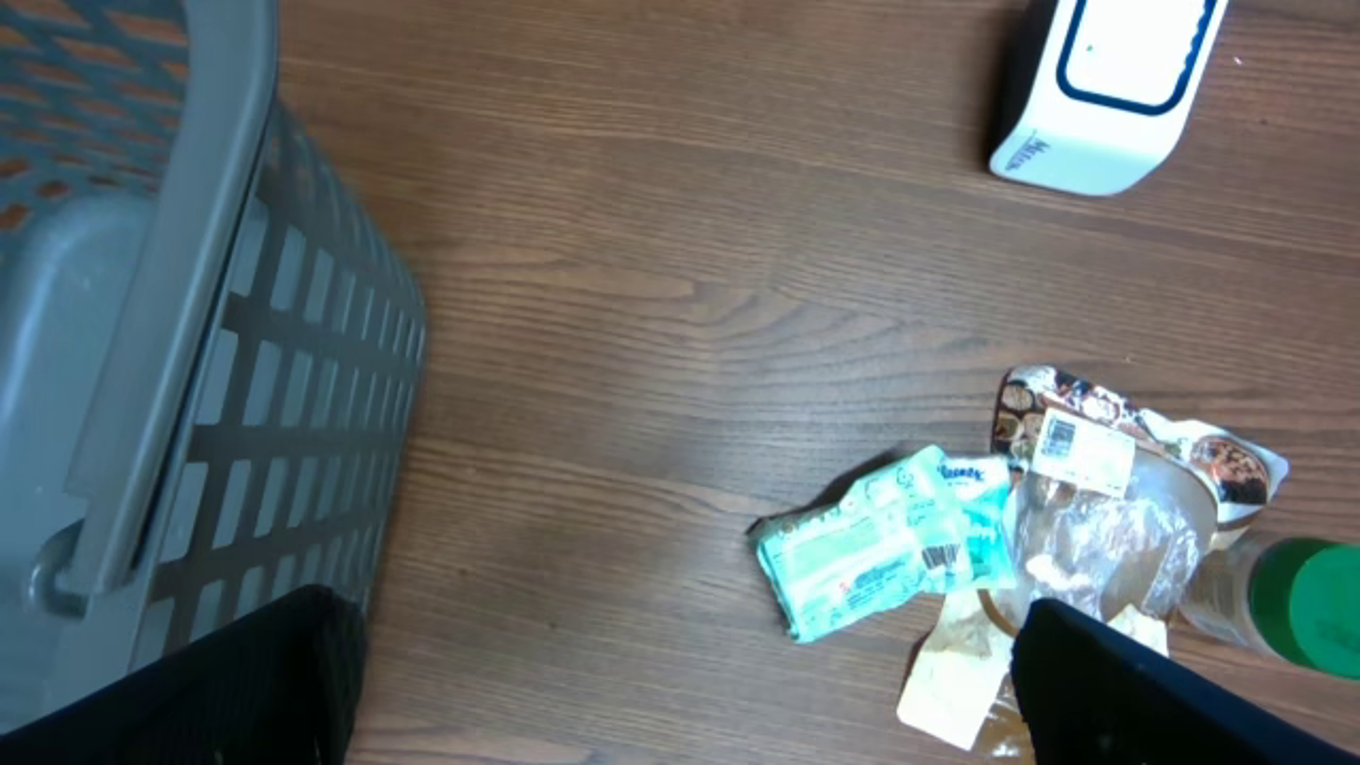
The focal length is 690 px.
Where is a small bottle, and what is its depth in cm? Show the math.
Location: (1271, 593)
Edge pixels: (1267, 653), (1290, 538)
Apparent size = √((1290 - 1267)² + (653 - 538)²) = 117 px
Actual size ≈ 6.1 cm
Depth = focal length · actual size / apparent size = 690 · 6.1 / 117 = 36.0 cm
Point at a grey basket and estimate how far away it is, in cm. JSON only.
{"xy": [215, 309], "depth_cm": 15.8}
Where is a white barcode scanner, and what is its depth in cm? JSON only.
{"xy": [1108, 54], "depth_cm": 37.5}
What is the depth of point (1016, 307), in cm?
43.3
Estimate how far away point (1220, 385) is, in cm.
43.3
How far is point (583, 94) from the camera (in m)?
0.436
